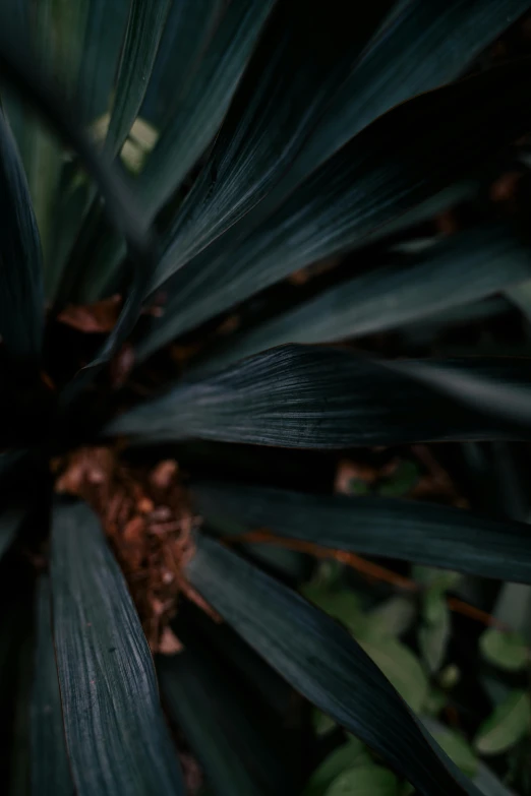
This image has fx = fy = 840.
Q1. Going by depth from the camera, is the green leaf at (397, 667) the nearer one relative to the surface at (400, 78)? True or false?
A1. false

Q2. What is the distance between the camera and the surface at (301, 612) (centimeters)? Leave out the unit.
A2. 47.7

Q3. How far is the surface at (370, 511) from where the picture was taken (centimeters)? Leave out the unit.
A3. 51.3

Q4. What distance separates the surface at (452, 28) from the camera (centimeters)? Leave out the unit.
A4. 44.4

